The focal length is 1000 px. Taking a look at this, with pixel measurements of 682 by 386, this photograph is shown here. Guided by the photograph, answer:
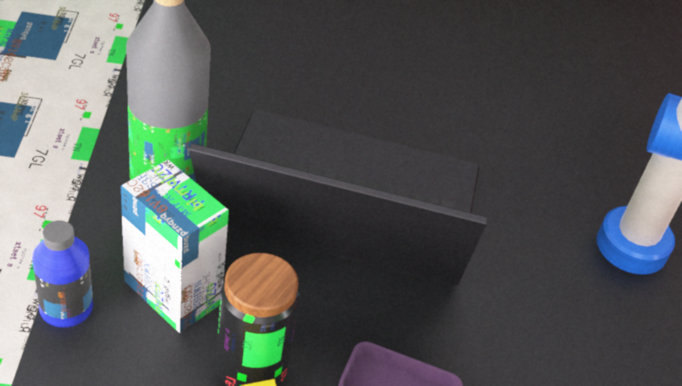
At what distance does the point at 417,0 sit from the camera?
1.59 m

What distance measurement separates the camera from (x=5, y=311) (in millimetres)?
1868

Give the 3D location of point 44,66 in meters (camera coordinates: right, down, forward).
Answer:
(-0.698, -0.298, 2.361)

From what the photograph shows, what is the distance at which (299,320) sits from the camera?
1.12 m

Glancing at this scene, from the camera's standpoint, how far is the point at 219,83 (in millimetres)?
1388

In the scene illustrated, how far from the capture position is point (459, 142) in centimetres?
136.6

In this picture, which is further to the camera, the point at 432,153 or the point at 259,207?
the point at 432,153

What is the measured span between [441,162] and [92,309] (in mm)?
489

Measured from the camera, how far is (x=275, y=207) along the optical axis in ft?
3.63

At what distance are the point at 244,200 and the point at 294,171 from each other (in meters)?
0.11

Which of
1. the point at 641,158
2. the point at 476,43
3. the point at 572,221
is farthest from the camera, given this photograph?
the point at 476,43

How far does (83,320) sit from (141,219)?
5.80 inches

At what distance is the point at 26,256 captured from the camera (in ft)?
6.44

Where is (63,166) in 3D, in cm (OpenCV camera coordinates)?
(-59.4, -5.8, 214.5)

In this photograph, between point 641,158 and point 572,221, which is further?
point 641,158

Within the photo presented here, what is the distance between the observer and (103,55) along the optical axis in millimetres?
2415

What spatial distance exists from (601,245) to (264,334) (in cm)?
49.4
